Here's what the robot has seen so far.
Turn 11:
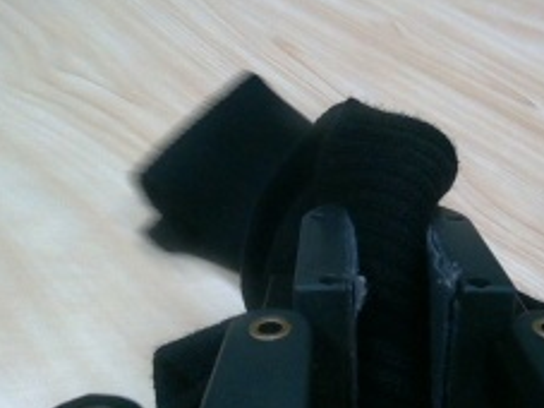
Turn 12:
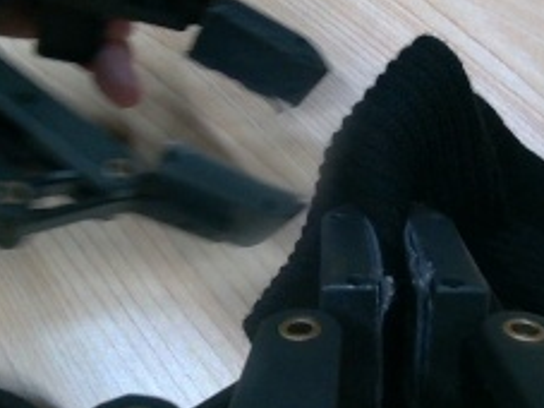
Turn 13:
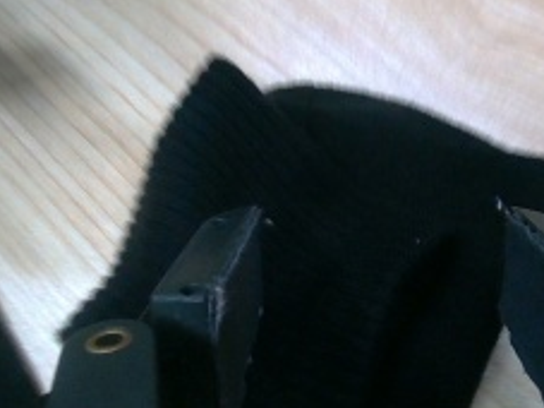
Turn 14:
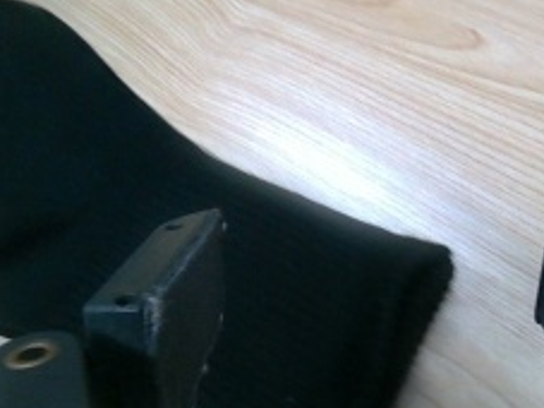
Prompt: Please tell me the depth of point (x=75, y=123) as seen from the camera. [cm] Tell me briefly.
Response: The depth is 20 cm.

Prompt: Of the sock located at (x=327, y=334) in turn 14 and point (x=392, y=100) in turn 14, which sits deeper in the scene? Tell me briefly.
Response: I'd go with point (x=392, y=100) in turn 14.

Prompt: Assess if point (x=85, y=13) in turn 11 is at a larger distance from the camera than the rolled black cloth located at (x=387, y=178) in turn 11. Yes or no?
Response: Yes

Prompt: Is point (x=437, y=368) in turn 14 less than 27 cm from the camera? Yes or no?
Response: Yes

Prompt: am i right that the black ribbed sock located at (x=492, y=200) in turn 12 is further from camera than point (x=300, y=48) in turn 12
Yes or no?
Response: No

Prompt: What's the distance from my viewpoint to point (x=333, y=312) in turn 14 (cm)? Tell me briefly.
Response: The depth is 13 cm.

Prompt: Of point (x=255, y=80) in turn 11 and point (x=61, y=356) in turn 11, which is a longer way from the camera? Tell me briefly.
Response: Point (x=255, y=80) in turn 11 is farther.

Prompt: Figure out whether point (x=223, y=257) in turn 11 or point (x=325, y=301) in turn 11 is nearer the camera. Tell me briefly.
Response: Point (x=325, y=301) in turn 11, by the look of it.

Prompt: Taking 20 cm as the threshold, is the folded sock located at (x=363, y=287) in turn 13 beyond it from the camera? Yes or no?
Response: No

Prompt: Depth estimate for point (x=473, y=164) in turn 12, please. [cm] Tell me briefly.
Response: I'd estimate 10 cm.

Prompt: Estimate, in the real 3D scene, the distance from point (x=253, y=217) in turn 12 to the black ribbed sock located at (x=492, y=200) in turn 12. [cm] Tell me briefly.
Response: About 6 cm.

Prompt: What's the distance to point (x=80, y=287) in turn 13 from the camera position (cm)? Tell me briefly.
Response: It's 14 cm away.

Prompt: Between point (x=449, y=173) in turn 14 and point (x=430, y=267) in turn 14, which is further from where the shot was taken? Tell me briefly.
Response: Point (x=449, y=173) in turn 14 lies farther out.

